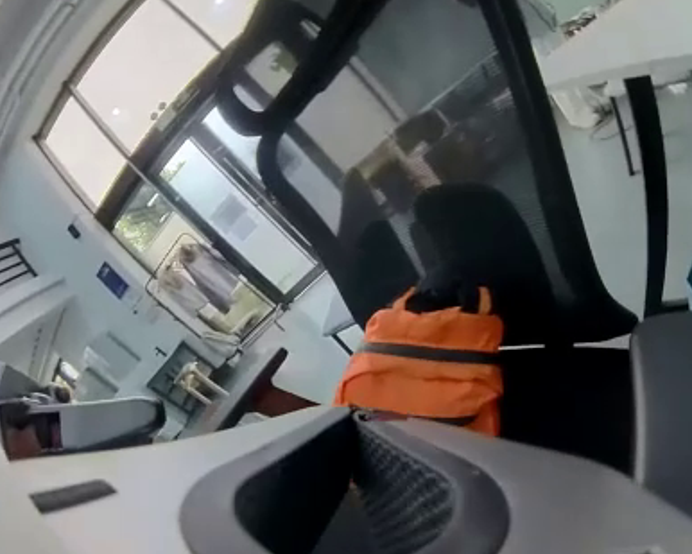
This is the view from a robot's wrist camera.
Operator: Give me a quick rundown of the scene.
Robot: It's a tilted view of a bright indoor room, with a black mesh office chair close to the camera and an orange bag on its seat. Behind it are large windows with a glass door, a rack with garments hanging on it, and some other furniture. Part of the gripper fills the bottom of the frame.
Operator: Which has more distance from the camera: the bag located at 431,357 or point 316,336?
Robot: point 316,336
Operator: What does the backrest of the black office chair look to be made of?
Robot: It looks like see-through black mesh in a dark, hard frame.
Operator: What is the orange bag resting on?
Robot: the black office chair's seat
